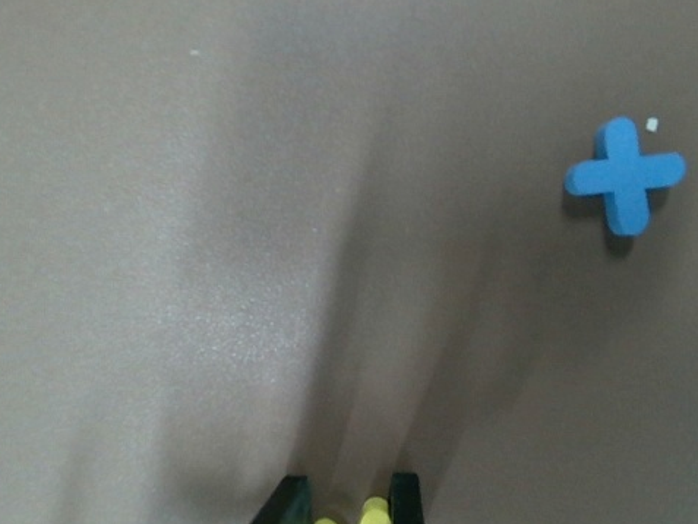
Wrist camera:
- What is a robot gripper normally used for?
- It is used for grasping and moving objects.
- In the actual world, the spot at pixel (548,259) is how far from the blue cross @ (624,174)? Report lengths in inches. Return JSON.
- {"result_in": 1.2}
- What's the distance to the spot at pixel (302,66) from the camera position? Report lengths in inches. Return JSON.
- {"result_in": 6.1}
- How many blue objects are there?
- Just one
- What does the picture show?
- A blue plus-shaped object lies on a plain grey-brown surface, with the dark and yellow tips of a gripper at the bottom edge.
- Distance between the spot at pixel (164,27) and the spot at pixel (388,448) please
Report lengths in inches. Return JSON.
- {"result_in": 5.1}
